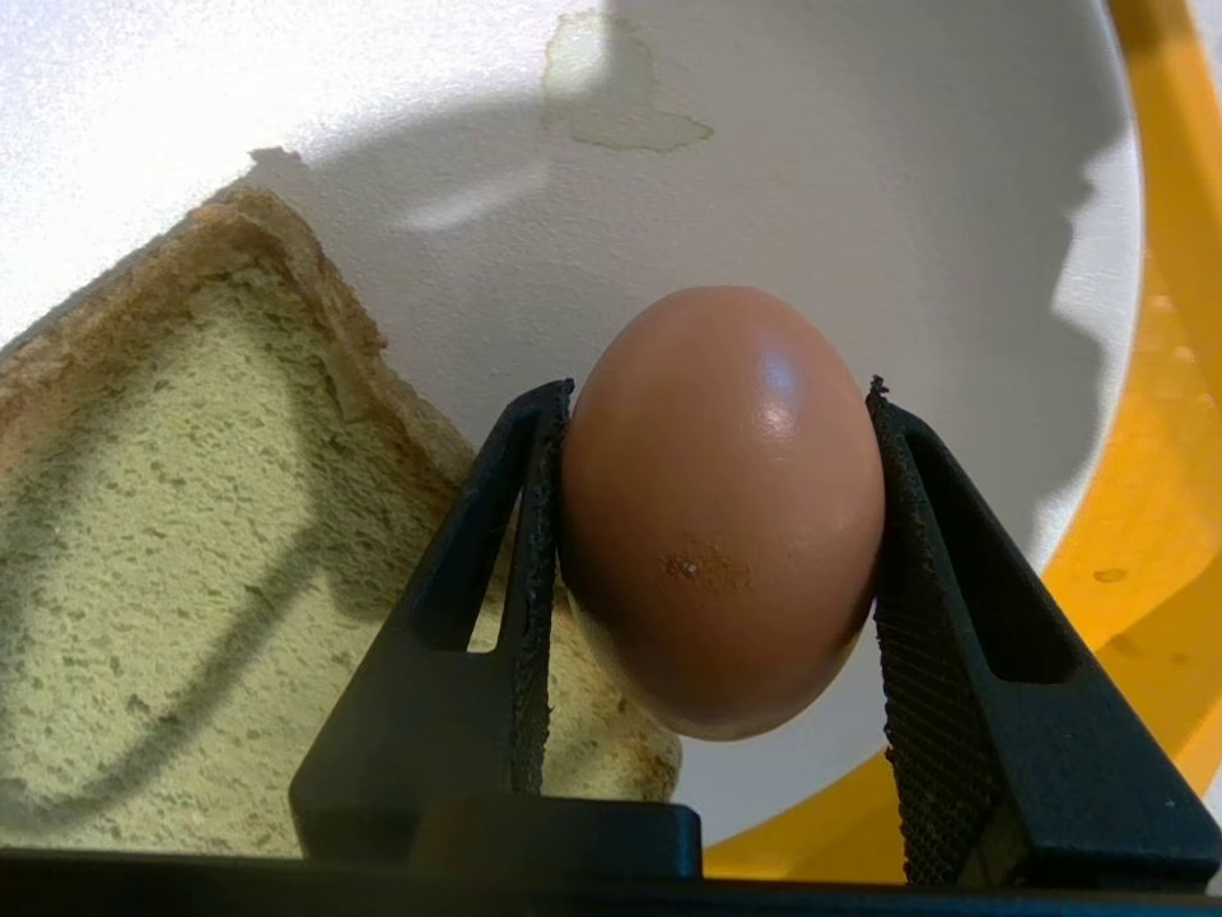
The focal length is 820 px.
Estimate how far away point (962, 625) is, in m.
0.082
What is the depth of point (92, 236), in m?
0.096
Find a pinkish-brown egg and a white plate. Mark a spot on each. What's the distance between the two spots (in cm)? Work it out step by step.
Pinkish-brown egg: at (722, 511), depth: about 9.0 cm
White plate: at (835, 166), depth: about 11.3 cm
Difference across the image: about 4.9 cm
Depth difference = 11.3 - 9.0 = 2.3 cm
Straight-line distance = sqrt(difference across the image^2 + depth difference^2) = sqrt(4.9^2 + 2.3^2) = 5.4 cm
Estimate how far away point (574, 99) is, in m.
0.103
